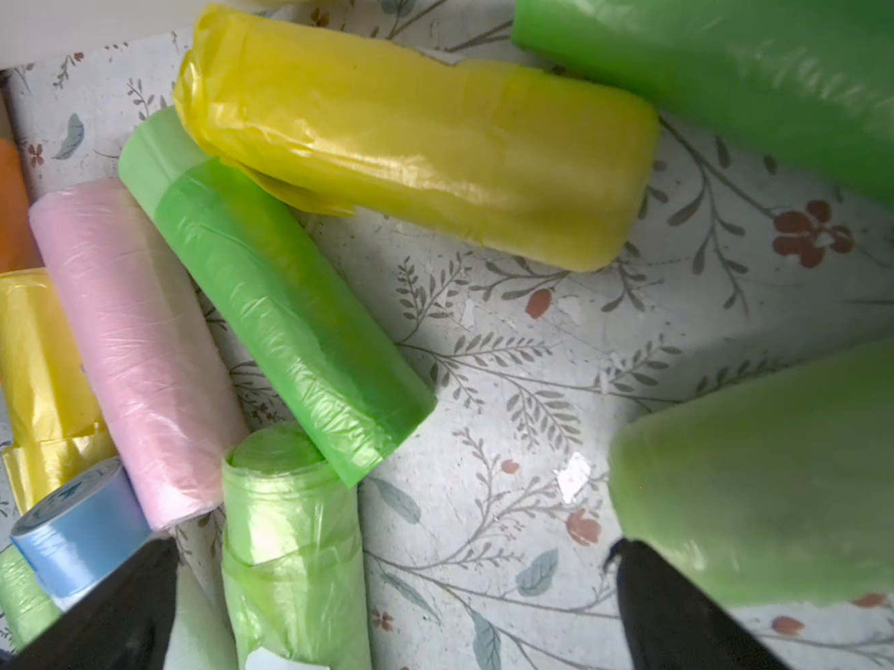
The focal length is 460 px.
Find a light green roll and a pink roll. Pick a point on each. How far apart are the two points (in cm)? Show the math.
Light green roll: pixel (292, 542), depth ≈ 16.4 cm
Pink roll: pixel (156, 370), depth ≈ 18.0 cm
Difference in the image plane ≈ 8.0 cm
Depth difference = 18.0 − 16.4 = 1.6 cm
Straight-line distance = √(difference in the image plane² + depth difference²) = √(8.0² + 1.6²) = 8.2 cm
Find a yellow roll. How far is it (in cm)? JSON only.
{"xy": [504, 155], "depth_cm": 12.3}
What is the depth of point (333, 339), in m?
0.156
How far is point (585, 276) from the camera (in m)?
0.160
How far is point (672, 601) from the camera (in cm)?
7.7
